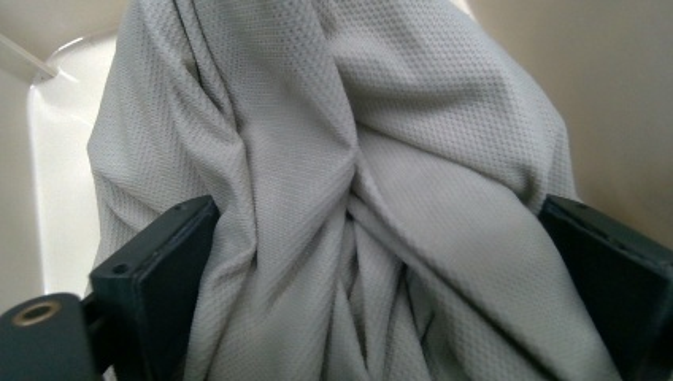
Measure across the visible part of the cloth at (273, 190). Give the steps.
Actual span ≈ 11.9 cm
Endpoints: (97, 190), (575, 190)
Span in pixels = 575 - 97 = 478 px
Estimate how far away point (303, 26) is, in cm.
6.5
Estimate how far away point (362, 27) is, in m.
0.070
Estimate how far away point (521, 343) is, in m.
0.062
